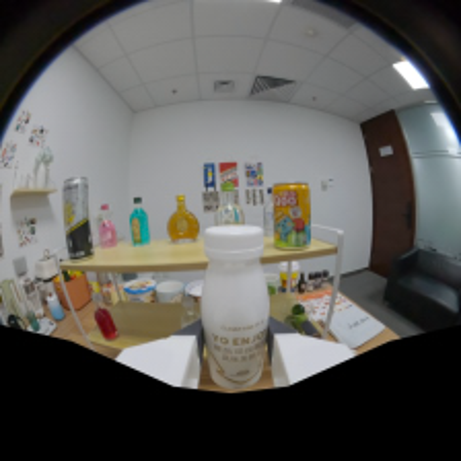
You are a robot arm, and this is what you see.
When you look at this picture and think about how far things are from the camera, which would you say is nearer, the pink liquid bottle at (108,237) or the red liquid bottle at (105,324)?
the red liquid bottle
